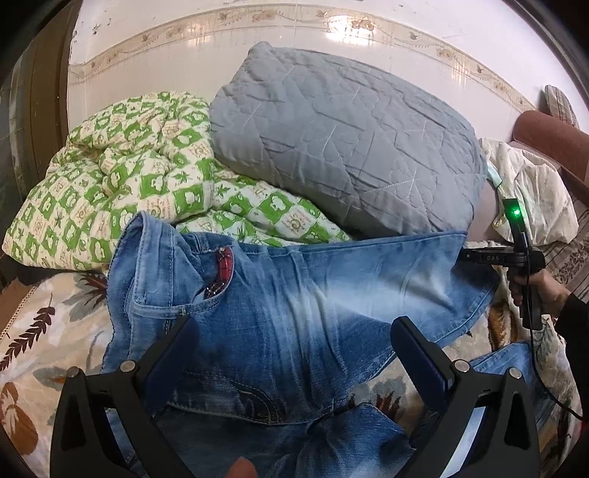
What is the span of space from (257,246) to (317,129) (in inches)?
7.69

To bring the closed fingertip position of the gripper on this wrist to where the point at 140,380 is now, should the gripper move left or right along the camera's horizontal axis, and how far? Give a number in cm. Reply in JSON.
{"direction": "left", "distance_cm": 5.3}

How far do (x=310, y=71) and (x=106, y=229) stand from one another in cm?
43.7

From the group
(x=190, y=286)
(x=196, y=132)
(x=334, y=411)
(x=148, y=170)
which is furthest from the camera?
(x=196, y=132)

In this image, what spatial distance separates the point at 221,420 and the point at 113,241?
24.3cm

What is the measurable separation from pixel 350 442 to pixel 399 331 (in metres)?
0.09

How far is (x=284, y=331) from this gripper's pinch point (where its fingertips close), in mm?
100

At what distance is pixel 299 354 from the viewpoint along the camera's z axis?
0.650 ft

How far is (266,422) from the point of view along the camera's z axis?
0.461ft

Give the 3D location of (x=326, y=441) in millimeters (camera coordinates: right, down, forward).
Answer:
(22, 127, 112)

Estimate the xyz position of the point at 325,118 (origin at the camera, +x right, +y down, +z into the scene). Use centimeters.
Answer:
(4.9, -20.9, 30.5)

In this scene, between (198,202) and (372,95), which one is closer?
(198,202)

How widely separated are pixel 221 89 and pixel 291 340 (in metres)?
0.51

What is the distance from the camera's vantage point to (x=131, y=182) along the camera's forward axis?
231 mm

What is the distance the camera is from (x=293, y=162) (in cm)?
30.8

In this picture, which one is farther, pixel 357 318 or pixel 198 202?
pixel 198 202

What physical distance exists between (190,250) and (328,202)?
0.21 metres

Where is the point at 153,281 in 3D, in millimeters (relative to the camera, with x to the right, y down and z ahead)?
(-135, 27, 187)

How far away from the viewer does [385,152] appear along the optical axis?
294 mm

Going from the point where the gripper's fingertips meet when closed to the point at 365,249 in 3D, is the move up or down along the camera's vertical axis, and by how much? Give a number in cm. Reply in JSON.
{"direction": "up", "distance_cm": 4.0}

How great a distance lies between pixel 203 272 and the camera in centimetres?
23.7

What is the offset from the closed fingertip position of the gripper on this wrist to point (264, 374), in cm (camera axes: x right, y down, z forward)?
(-2.5, 7.0, 4.4)

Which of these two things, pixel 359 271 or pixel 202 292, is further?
pixel 359 271

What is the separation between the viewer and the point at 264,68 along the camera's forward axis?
346 millimetres

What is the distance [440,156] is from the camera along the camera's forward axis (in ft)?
0.98

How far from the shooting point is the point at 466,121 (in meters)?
0.32

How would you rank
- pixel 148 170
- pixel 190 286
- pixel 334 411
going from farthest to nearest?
pixel 148 170 > pixel 190 286 > pixel 334 411
